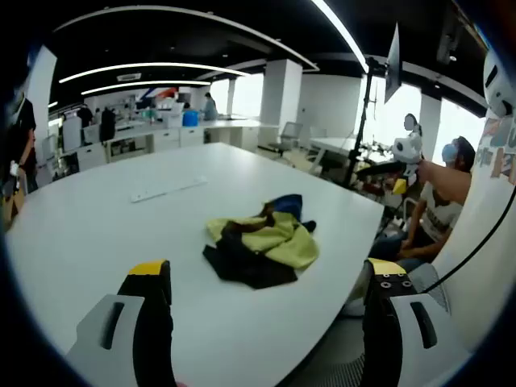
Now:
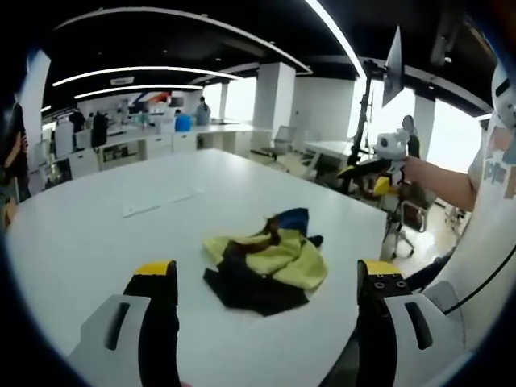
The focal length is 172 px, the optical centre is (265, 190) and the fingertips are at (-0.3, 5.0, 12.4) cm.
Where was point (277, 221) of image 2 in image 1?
[273, 205]
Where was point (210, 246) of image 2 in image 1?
[211, 226]
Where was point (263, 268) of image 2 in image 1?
[256, 245]
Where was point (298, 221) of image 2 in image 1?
[292, 205]
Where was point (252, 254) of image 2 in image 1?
[248, 233]
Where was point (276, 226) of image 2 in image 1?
[272, 210]
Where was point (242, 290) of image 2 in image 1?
[237, 266]
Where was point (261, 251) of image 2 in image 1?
[256, 231]
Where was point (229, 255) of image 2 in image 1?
[227, 233]
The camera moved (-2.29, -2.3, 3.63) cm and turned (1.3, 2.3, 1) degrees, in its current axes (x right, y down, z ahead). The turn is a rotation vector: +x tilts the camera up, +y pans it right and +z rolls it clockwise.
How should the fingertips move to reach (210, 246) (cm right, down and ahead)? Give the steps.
In image 1: (211, 226)
Lens distortion: too large to triangulate
Depth ~ 32.6 cm
Right of the camera ~ -11.4 cm
Down from the camera ~ 11.4 cm
Offset = (right, down, depth) - fingertips = (-11.4, 11.4, 32.6) - (-0.3, 5.0, 12.4) = (-11.1, 6.4, 20.2) cm
If I closed now, would that point be between the fingertips? no
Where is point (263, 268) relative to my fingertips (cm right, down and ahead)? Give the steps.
In image 1: (256, 245)
Lens distortion: too large to triangulate
Depth ~ 28.5 cm
Right of the camera ~ -0.4 cm
Down from the camera ~ 13.8 cm
Offset = (right, down, depth) - fingertips = (-0.4, 13.8, 28.5) - (-0.3, 5.0, 12.4) = (-0.1, 8.8, 16.1) cm
If I closed now, would that point be between the fingertips? no
